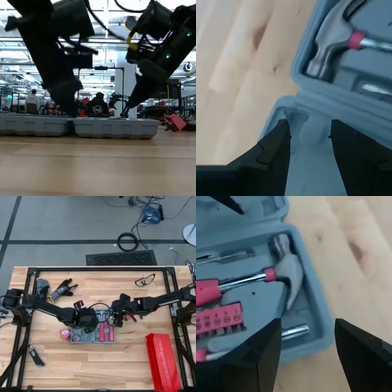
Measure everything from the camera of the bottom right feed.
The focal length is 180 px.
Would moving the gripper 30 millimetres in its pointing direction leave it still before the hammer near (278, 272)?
Yes.
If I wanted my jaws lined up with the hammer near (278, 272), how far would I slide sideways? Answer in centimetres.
Left 2.1 centimetres.
